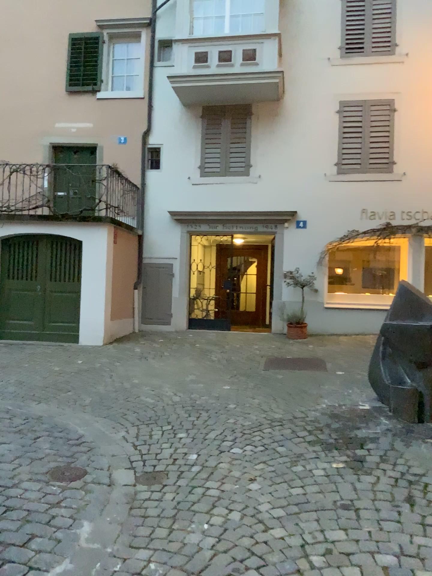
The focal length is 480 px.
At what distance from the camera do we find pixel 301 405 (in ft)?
15.2

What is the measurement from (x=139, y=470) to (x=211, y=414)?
1.30 m

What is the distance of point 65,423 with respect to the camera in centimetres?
432

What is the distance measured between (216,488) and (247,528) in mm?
523

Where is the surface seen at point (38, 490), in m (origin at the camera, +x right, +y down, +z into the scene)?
(-1.10, 1.29, 2.96)

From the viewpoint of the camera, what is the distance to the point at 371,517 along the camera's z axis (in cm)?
257

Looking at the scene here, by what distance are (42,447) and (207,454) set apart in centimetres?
128

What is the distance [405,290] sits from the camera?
468 cm

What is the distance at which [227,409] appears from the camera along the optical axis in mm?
4656

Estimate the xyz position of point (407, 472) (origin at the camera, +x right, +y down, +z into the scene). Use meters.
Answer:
(1.24, 1.24, 3.10)

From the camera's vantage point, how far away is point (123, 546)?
2.41 meters

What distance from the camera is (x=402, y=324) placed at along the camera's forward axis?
13.7 ft

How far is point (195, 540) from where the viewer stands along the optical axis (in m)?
2.45

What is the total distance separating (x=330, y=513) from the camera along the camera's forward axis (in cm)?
263

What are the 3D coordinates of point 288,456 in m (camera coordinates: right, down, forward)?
(0.52, 1.26, 3.43)
